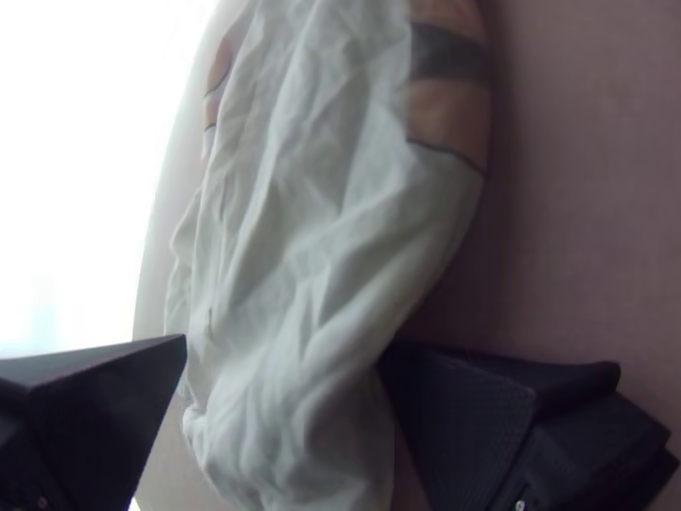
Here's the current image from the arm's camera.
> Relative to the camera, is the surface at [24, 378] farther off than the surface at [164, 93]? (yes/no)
No.
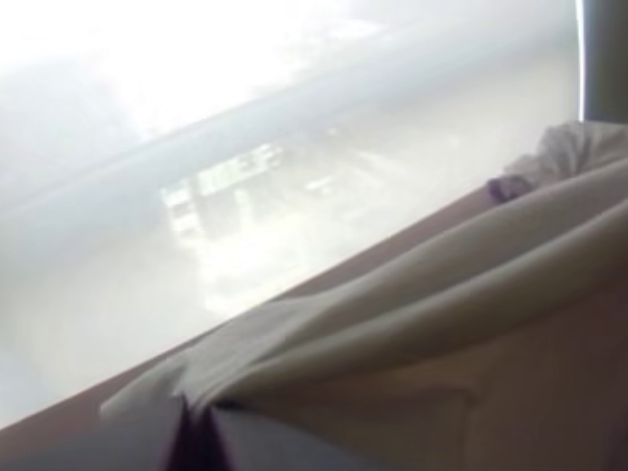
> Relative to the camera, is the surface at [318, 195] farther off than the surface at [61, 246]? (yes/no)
Yes.
